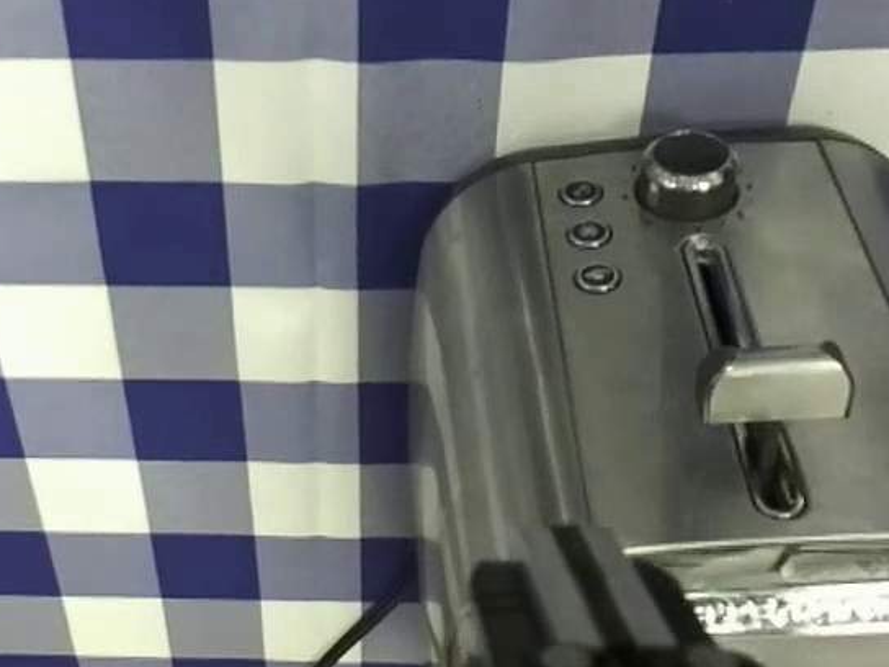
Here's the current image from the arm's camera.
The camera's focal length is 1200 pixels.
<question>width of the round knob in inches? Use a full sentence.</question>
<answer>The round knob has a width of 1.0 inches.</answer>
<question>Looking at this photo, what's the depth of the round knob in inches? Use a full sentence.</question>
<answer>Along the camera's viewing axis, the round knob is 12.9 inches out.</answer>
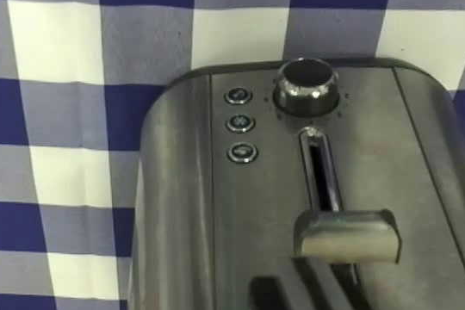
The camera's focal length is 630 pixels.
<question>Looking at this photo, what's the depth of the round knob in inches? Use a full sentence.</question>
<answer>Along the camera's viewing axis, the round knob is 10.2 inches out.</answer>
